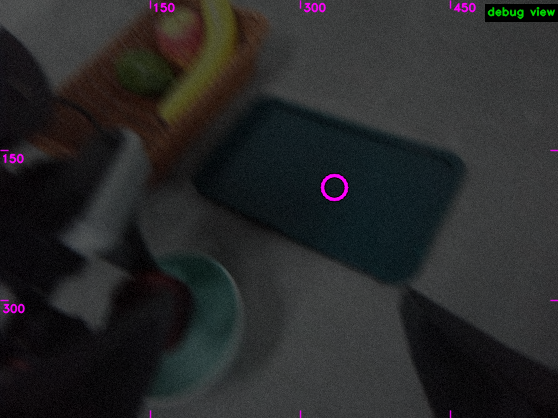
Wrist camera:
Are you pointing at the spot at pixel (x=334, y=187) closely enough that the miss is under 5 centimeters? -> nope
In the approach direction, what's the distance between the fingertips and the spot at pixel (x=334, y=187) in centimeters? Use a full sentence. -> The approach-axis offset between the TCP and the spot at pixel (x=334, y=187) is 29.5 centimeters.
